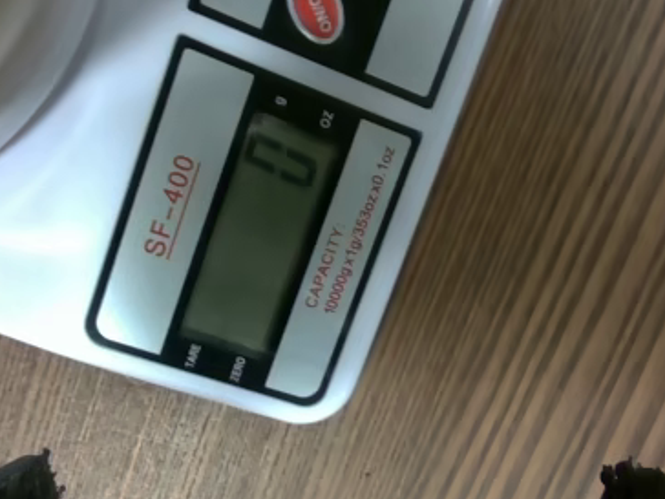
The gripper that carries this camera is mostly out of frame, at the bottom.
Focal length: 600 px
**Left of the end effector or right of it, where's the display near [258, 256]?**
Left

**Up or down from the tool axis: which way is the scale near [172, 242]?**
Up

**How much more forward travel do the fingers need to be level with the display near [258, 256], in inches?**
2.0 inches

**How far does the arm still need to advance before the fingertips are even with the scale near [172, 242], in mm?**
48 millimeters

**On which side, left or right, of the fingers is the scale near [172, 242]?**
Left

